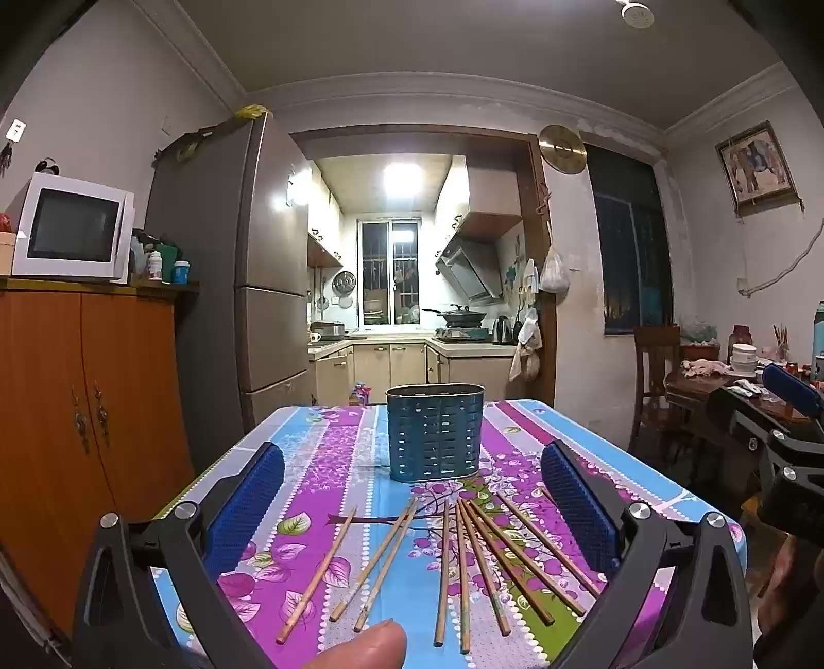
Camera depth of the wooden chopstick located at [344, 528] relative to the fridge located at [219, 200]: closer.
Considering only the image's vertical axis, the way the wooden chopstick located at [344, 528] lies from the blue utensil holder located at [436, 421] is down.
Horizontal move in the image needed to bring the wooden chopstick located at [344, 528] to the fridge located at [219, 200]: left.
In the frame, the blue utensil holder located at [436, 421] relative to the fridge located at [219, 200] is on the right.
In terms of distance from the viewer, the fridge located at [219, 200] is, compared with the blue utensil holder located at [436, 421], farther.
The vertical direction in the picture that takes the fridge located at [219, 200] to the blue utensil holder located at [436, 421] is down.
